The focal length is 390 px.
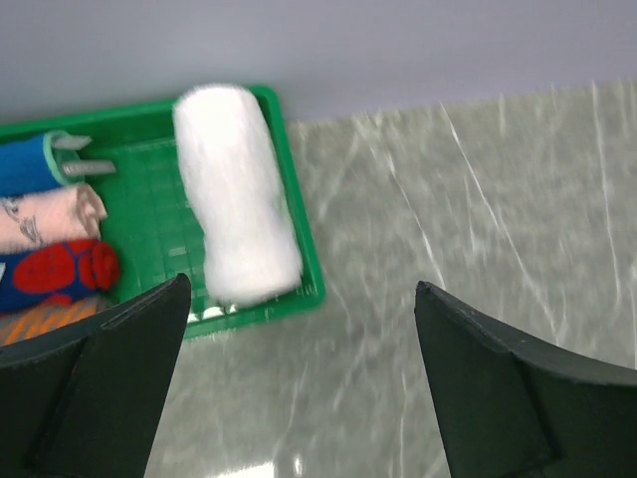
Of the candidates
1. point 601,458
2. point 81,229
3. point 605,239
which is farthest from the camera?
point 605,239

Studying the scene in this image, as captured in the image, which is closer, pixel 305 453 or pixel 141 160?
pixel 305 453

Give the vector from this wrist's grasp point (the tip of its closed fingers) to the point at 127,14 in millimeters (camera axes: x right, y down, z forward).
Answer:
(-145, -198, 157)

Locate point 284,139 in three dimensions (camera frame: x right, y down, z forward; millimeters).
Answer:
(-35, -108, 416)

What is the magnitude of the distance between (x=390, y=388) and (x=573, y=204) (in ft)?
1.133

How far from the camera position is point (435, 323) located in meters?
0.123

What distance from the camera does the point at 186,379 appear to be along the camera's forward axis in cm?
41.1

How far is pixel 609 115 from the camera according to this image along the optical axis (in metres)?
0.550

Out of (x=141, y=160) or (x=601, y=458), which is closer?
(x=601, y=458)

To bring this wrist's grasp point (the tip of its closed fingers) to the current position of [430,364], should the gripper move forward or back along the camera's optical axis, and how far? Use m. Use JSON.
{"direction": "back", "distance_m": 0.021}

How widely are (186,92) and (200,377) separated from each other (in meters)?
0.306

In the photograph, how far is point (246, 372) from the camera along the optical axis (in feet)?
1.380

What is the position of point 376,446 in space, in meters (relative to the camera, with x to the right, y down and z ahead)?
(0.065, 0.224, 0.423)

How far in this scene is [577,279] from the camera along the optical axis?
0.493 meters

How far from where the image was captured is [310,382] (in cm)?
42.7

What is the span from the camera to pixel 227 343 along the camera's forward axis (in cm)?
42.4

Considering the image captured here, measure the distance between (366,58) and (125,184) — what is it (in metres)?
0.305

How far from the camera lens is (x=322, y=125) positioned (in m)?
0.491

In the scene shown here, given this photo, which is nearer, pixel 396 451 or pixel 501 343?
pixel 501 343

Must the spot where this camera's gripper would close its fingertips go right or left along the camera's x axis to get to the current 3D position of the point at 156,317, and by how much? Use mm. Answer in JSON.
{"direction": "left", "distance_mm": 43}

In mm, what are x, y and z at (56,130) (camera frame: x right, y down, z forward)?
(-264, -112, 391)

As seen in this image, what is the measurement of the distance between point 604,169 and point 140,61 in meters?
0.590

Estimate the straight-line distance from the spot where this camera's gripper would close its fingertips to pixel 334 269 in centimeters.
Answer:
30.8

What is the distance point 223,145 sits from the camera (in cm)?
37.4

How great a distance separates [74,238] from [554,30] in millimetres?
559

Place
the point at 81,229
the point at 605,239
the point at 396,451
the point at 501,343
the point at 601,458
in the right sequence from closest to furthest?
the point at 601,458 → the point at 501,343 → the point at 81,229 → the point at 396,451 → the point at 605,239

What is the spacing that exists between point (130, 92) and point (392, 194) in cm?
31.3
